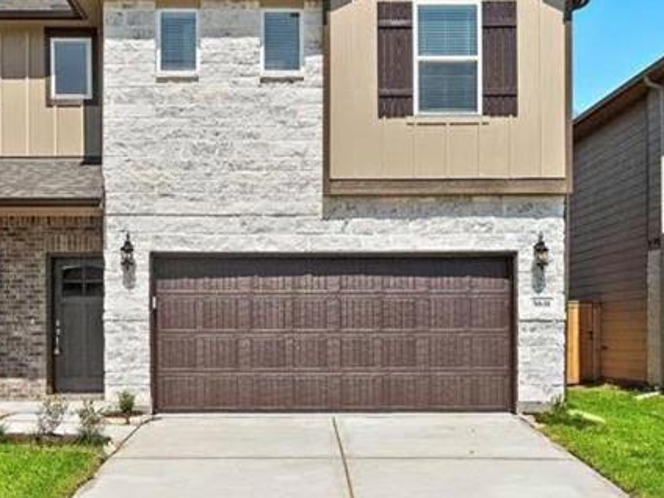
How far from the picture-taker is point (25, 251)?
42.7 ft

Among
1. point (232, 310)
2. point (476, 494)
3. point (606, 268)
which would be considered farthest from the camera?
point (606, 268)

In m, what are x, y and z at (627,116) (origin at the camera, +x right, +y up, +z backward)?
(5.64, 2.49, -17.68)

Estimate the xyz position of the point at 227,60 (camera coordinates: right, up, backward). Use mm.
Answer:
(-1406, 2501, -12264)

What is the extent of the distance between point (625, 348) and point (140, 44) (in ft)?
34.7

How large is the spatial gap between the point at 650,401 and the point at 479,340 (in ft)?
11.6

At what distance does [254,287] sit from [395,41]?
147 inches

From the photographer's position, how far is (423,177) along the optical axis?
12086 millimetres

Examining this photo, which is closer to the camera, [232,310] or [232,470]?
[232,470]

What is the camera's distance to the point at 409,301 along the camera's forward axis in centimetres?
1222

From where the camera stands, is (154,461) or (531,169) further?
(531,169)

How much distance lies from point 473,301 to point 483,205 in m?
1.29

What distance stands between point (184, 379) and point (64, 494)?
4.76m

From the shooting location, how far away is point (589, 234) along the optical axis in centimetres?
1947

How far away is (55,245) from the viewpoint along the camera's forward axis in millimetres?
13010

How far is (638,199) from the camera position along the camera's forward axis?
1691cm

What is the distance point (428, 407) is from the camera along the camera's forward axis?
12.1 metres

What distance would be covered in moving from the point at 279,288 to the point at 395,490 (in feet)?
16.2

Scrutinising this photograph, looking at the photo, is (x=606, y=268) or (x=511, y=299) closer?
(x=511, y=299)

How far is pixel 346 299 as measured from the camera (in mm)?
12170

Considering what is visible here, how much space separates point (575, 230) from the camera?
2027 centimetres

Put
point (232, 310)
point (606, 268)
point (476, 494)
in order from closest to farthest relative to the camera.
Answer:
point (476, 494), point (232, 310), point (606, 268)

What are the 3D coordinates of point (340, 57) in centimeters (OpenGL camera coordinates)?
(10, 250, -1212)
